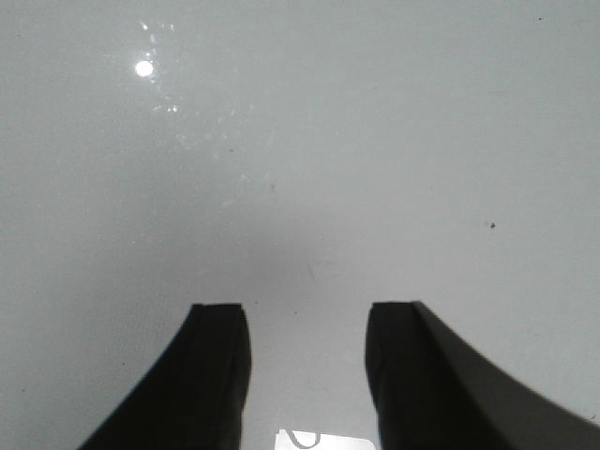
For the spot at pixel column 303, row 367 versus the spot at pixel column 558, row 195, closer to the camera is the spot at pixel column 303, row 367.
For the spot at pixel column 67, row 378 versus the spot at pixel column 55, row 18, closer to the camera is the spot at pixel column 67, row 378.
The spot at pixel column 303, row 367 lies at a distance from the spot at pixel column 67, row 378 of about 13.5cm.
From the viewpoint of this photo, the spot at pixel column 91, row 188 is 29.5cm away.
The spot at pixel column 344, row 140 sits 32.1cm from the camera.
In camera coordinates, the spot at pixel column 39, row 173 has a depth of 29.4cm.
